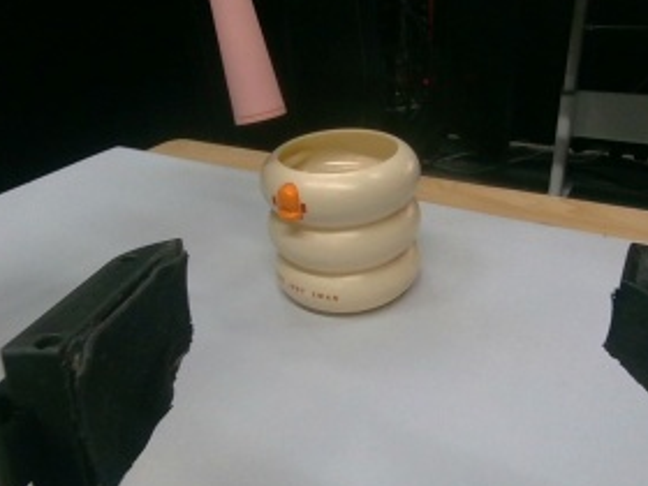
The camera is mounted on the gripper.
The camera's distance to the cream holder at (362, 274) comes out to 31.6 centimetres.
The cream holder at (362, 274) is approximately 9.4 centimetres in width.
